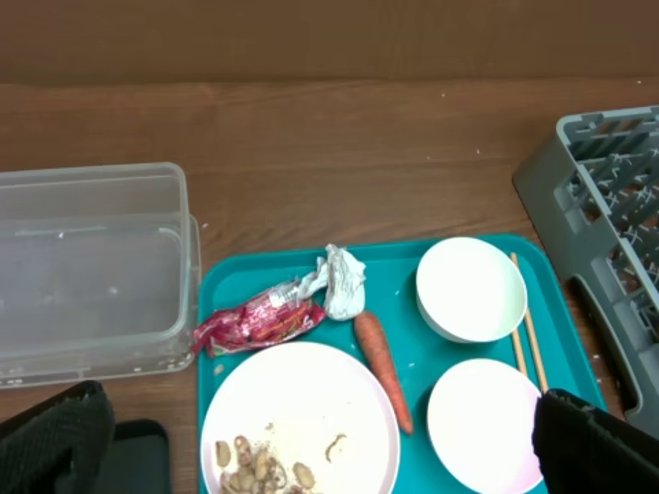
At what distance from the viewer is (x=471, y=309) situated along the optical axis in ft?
1.618

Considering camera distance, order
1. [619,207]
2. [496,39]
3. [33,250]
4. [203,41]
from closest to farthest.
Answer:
1. [33,250]
2. [619,207]
3. [203,41]
4. [496,39]

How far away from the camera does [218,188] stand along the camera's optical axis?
1.858ft

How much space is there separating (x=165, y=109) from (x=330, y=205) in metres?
0.275

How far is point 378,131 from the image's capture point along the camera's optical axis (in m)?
0.633

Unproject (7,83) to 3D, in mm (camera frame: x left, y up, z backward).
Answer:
(456, 232, -620)

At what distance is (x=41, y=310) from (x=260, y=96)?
1.295ft

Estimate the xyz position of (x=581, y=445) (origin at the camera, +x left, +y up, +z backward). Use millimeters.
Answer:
(-45, -35, -79)

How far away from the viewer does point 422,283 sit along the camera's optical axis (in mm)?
477

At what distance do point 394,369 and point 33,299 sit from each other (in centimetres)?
39.5

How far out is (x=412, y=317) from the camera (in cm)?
50.3

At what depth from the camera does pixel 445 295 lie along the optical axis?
0.497 meters

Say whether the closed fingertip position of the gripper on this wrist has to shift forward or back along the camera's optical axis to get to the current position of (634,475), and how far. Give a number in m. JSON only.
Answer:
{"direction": "back", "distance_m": 0.029}

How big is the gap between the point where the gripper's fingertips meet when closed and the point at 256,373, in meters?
0.372

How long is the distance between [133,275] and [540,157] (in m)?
0.505

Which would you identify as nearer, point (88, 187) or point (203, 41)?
point (88, 187)

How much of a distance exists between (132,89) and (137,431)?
18.27 inches

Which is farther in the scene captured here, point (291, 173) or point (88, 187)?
point (291, 173)

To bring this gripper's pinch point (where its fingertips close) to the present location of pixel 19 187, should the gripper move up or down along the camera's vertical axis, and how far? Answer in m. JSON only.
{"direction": "up", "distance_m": 0.094}

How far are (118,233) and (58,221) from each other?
0.218 feet

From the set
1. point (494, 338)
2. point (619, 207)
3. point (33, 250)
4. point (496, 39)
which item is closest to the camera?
point (494, 338)

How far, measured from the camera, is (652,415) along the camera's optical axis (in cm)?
44.5

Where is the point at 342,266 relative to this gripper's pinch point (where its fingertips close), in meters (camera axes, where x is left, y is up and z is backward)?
(-0.015, 0.013, -0.366)

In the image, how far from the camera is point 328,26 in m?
0.596

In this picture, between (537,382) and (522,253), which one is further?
(522,253)

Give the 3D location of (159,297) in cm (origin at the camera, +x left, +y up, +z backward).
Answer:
(18.7, -5.5, -49.0)

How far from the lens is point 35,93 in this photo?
616 millimetres
